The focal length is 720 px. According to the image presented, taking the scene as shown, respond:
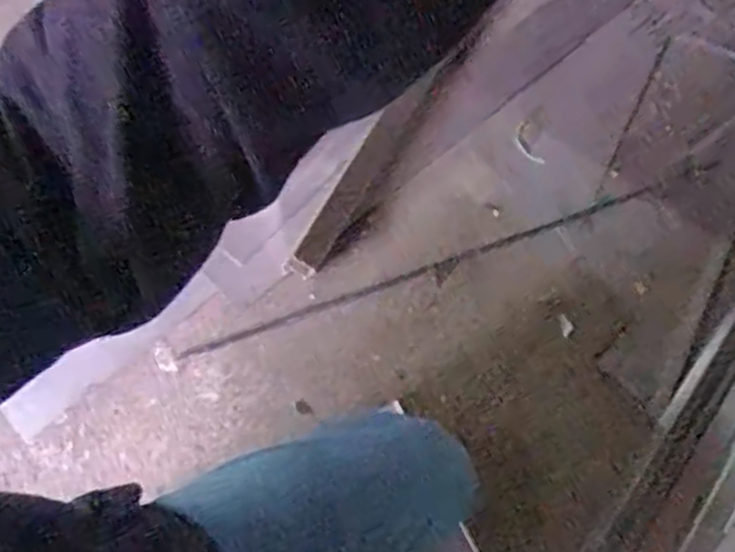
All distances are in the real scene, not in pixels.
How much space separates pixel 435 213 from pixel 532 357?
241mm

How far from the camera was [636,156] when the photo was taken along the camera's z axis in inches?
41.69

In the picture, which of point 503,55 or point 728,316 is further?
point 503,55

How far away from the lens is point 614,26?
1.18 metres

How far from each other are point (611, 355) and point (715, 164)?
0.35m

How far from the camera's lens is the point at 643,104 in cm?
110.7

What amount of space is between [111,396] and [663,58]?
37.96 inches

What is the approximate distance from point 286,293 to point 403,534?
1.338ft

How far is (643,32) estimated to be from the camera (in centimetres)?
115.9

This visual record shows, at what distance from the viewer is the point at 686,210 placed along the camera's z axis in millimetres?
1023

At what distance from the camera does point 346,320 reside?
957 mm

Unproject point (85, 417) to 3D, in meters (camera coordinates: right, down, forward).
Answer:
(-0.348, 0.174, 0.890)

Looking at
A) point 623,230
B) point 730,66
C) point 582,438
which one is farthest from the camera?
point 730,66

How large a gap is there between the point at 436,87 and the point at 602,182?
0.930 feet

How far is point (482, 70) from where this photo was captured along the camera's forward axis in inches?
43.99

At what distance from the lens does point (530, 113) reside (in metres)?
1.10

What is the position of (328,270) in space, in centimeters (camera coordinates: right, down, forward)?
(-5.2, -0.8, 97.8)

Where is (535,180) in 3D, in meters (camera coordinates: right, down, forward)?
(0.245, -0.139, 1.049)

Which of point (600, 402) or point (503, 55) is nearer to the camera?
point (600, 402)

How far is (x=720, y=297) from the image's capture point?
3.158 ft

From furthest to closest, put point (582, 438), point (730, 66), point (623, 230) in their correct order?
point (730, 66) > point (623, 230) > point (582, 438)

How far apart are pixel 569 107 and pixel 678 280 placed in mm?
317

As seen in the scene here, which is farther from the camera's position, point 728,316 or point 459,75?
point 459,75
